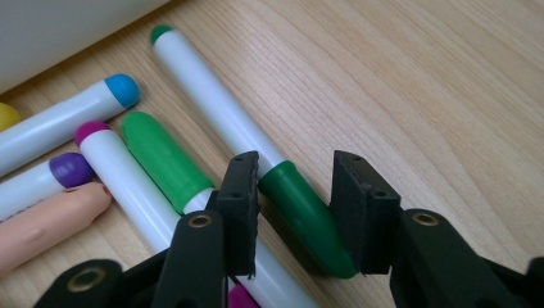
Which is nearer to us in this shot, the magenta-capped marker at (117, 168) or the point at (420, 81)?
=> the magenta-capped marker at (117, 168)
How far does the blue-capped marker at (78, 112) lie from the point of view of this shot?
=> 116 mm
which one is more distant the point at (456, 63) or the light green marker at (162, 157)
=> the point at (456, 63)
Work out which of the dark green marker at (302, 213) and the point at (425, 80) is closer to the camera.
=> the dark green marker at (302, 213)
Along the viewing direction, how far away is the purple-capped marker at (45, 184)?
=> 105 mm
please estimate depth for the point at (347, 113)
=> 130 mm
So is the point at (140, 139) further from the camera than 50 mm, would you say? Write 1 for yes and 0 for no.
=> 1
